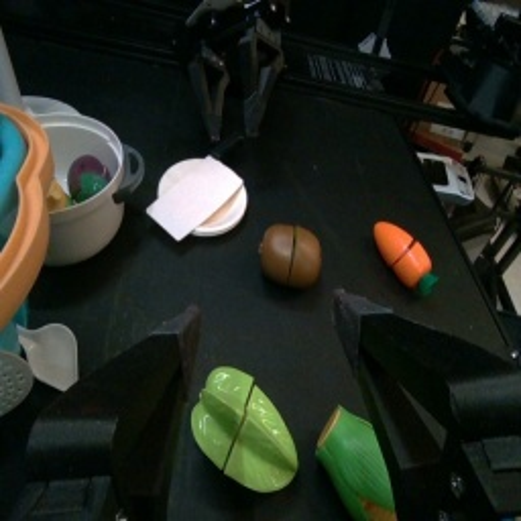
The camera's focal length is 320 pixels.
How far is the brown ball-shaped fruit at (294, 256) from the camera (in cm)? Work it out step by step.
Real size: about 6.4 cm
Endpoints: (259, 256), (320, 256)
Apparent size = 320 - 259 = 61 px
Distance = focal length * real size / apparent size = 320 * 6.4 / 61 = 33.6 cm
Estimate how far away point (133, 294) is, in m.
0.319
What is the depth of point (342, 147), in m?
0.534
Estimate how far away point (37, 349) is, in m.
0.250
